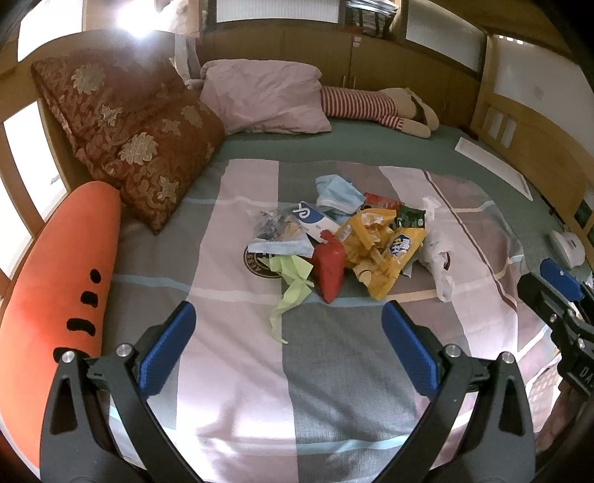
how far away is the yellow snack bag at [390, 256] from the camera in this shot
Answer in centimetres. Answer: 25.8cm
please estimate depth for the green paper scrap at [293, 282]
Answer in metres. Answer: 0.274m
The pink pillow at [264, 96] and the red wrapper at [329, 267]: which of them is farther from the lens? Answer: the pink pillow
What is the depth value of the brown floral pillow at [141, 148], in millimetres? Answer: 337mm
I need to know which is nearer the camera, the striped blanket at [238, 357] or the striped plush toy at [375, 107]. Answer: the striped blanket
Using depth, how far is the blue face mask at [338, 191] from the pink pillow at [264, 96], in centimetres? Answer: 57.0cm
